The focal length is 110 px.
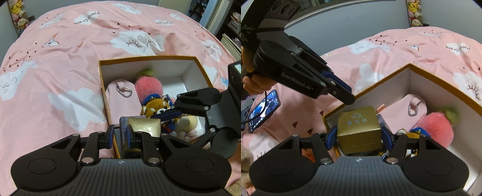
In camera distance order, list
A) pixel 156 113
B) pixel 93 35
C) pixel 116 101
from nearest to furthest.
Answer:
pixel 156 113 → pixel 116 101 → pixel 93 35

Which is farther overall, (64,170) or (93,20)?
(93,20)

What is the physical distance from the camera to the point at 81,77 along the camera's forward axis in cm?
28.6

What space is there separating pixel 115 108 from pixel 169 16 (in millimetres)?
1010

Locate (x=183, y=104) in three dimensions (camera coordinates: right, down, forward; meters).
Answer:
(0.106, 0.006, 0.170)

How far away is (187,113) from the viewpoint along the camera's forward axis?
0.166 m

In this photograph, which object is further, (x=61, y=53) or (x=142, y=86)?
(x=61, y=53)

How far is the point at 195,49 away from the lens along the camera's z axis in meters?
0.354

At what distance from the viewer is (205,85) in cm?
26.7

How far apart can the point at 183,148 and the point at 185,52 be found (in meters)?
0.420

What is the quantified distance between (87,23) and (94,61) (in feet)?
1.278

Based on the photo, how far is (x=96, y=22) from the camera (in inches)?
20.14

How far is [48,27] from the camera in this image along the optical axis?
0.474 m

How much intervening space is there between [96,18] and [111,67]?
0.479 meters

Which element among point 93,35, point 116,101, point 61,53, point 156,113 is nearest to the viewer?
point 156,113

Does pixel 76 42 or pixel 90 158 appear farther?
pixel 76 42

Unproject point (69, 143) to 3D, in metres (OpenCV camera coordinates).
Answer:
(-0.041, 0.034, 0.079)

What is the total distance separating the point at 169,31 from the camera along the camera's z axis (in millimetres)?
379

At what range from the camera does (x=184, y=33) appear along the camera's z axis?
15.62 inches

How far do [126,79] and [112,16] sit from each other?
48.2 cm

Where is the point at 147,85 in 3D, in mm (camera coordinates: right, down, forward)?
(68, -38, 282)

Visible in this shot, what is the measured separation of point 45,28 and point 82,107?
0.617 meters

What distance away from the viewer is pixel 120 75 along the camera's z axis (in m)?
0.291
